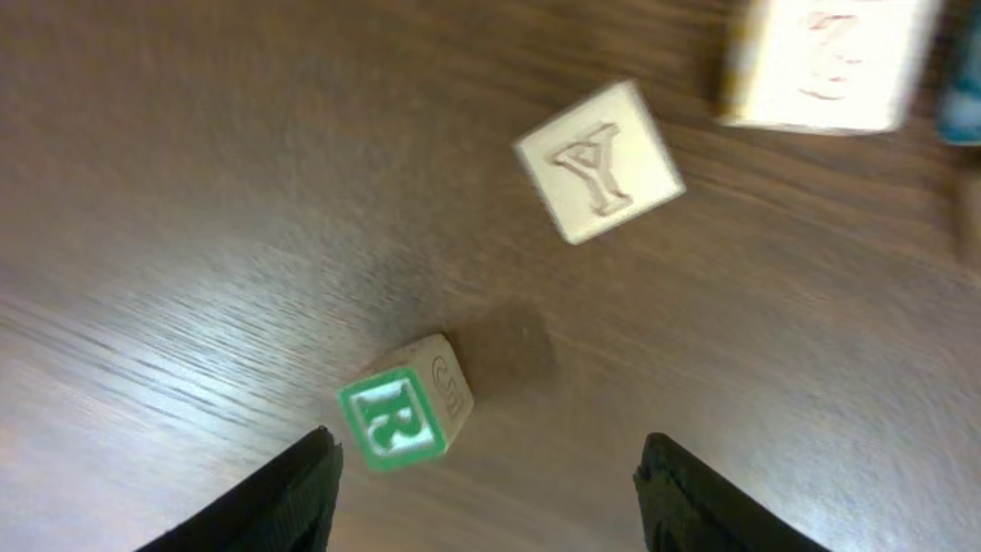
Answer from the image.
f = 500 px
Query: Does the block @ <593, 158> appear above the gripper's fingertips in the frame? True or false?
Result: True.
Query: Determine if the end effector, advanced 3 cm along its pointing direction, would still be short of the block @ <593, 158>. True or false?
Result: true
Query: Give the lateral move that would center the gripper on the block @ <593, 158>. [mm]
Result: Close to 26 mm to the right.
